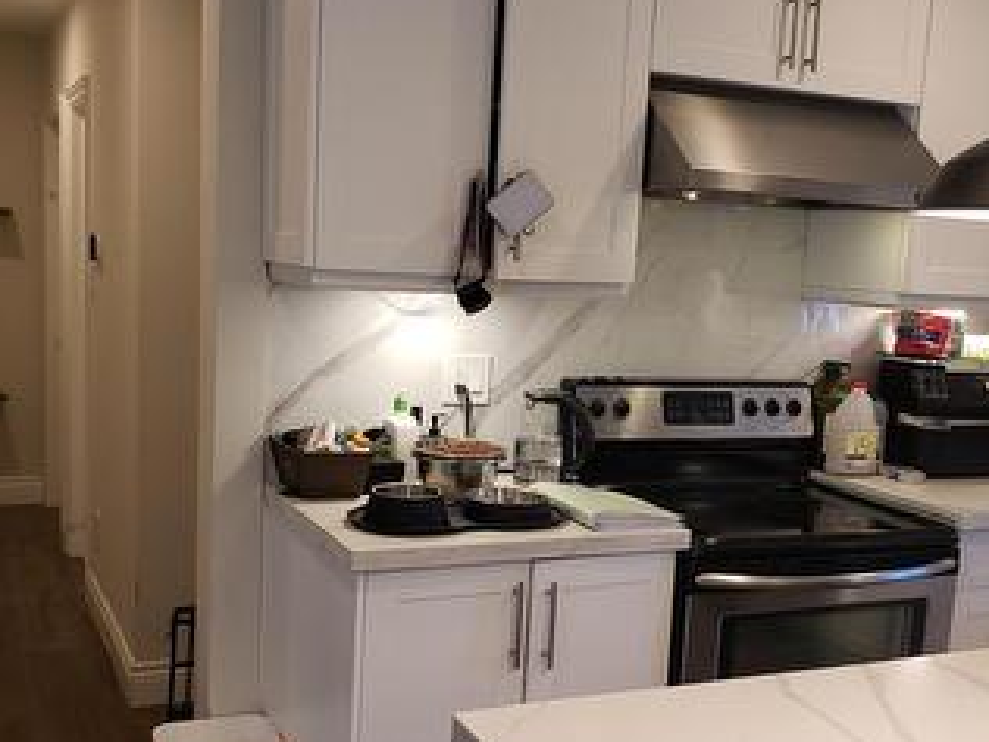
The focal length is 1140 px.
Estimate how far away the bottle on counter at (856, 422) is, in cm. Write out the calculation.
Edges: (856, 381), (851, 475)
True size ≈ 26.5 cm
Size in the image = √((856 − 851)² + (475 − 381)²) = 94 px
Depth = focal length × true size / size in the image = 1140 × 26.5 / 94 = 321.4 cm
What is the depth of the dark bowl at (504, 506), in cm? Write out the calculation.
Edges: (460, 508), (557, 509)
True size ≈ 20.7 cm
Size in the image = √((557 − 460)² + (509 − 508)²) = 97 px
Depth = focal length × true size / size in the image = 1140 × 20.7 / 97 = 243.3 cm
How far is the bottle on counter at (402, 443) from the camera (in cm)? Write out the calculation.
Edges: (402, 393), (402, 481)
True size ≈ 21.3 cm
Size in the image = 481 − 393 = 88 px
Depth = focal length × true size / size in the image = 1140 × 21.3 / 88 = 275.9 cm
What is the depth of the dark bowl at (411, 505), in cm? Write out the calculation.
Edges: (361, 508), (450, 509)
True size ≈ 18.0 cm
Size in the image = √((450 − 361)² + (509 − 508)²) = 89 px
Depth = focal length × true size / size in the image = 1140 × 18.0 / 89 = 230.6 cm
